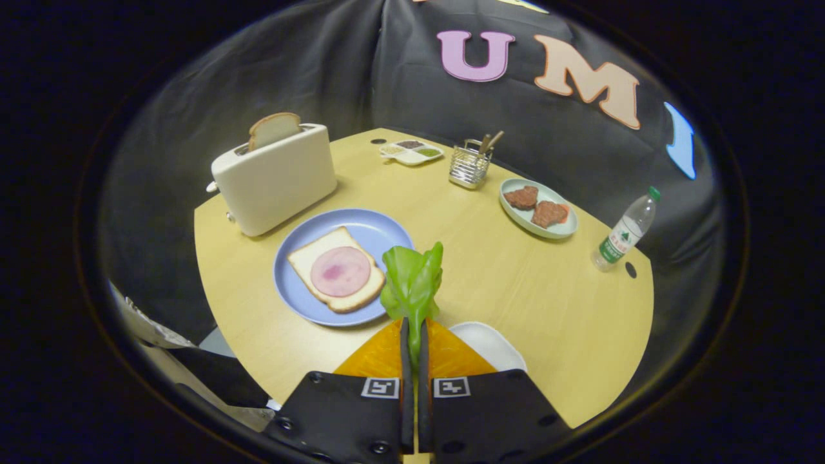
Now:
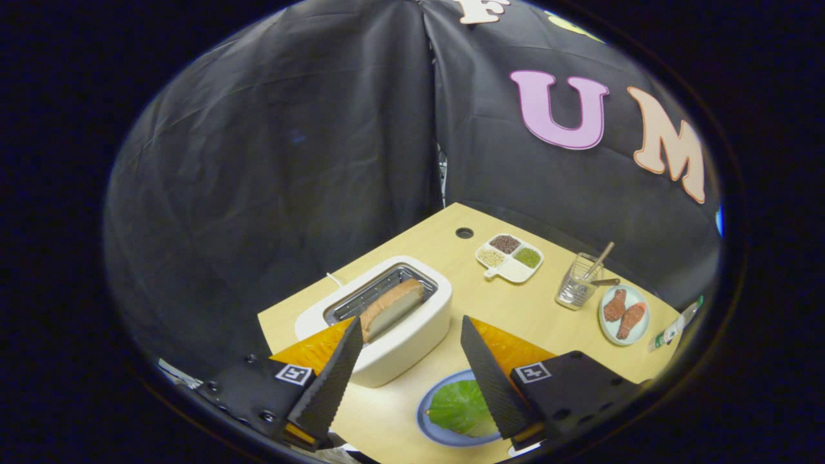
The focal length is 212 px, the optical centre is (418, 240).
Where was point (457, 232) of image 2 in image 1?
[372, 141]
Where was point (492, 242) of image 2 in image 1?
[398, 143]
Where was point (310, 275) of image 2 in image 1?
hidden
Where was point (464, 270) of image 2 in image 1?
[366, 158]
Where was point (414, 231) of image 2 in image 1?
[335, 143]
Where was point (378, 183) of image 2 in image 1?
[313, 110]
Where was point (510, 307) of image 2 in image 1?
[399, 181]
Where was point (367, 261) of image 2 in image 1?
hidden
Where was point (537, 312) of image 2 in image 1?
[426, 186]
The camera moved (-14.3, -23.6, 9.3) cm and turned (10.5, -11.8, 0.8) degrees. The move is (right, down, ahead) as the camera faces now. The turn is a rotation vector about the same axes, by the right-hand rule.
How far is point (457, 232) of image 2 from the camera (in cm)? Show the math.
Same point in image 1: (372, 141)
Lens distortion: too large to triangulate
Estimated depth ≈ 64.7 cm
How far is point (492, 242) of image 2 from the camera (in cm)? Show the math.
Same point in image 1: (398, 143)
Lens distortion: too large to triangulate
Estimated depth ≈ 56.2 cm
